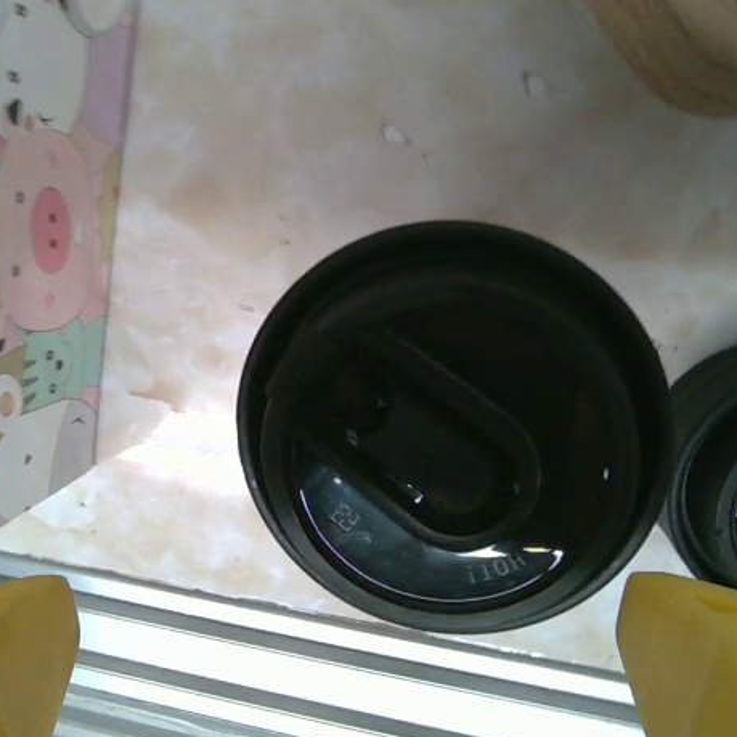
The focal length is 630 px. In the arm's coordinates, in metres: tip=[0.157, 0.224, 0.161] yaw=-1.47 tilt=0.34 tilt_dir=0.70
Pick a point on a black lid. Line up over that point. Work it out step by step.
Black lid: at (456, 419)
Going straight down, the gripper lands at: (378, 519)
Gap right in the picture ≈ 0.014 m
Gap up in the picture ≈ 0.021 m
Picture right, in the arm's axes = (cos(yaw), sin(yaw)) = (cos(-1.47), sin(-1.47)) = (0.101, -0.995)
Picture up, in the arm's axes = (-sin(yaw), cos(yaw)) = (0.995, 0.101)
Move = gap right * picture right + gap up * picture up = 0.014 * (0.101, -0.995) + 0.021 * (0.995, 0.101) = (0.022, -0.012) m
New position = tip + move = (0.157, 0.224) + (0.022, -0.012) = (0.179, 0.212) m
Length of the move = sqrt(0.022^2 + (-0.012)^2) = 0.025 m
Lined up already (within 0.02 m)? 0.025 >= 0.02, so no
